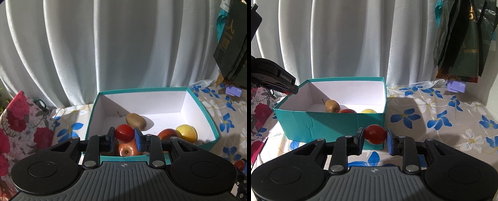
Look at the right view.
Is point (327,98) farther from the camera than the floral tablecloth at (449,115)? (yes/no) yes
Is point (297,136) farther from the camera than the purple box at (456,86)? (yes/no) no
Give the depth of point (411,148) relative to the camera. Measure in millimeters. 77 mm
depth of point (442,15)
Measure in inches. 12.9 in
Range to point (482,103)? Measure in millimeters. 434 mm
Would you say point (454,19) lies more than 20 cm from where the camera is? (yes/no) yes
